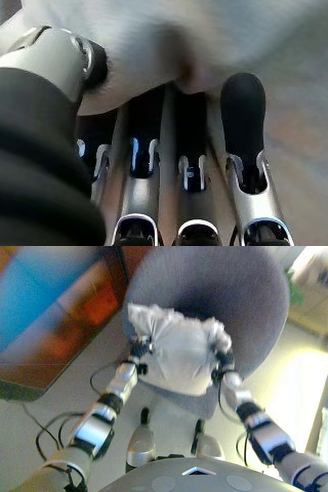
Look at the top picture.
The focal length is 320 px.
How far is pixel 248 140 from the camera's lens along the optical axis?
10.1 centimetres

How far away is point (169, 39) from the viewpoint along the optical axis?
104 mm

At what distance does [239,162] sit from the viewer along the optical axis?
104mm

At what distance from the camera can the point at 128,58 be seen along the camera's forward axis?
103 mm

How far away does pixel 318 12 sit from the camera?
0.104 meters
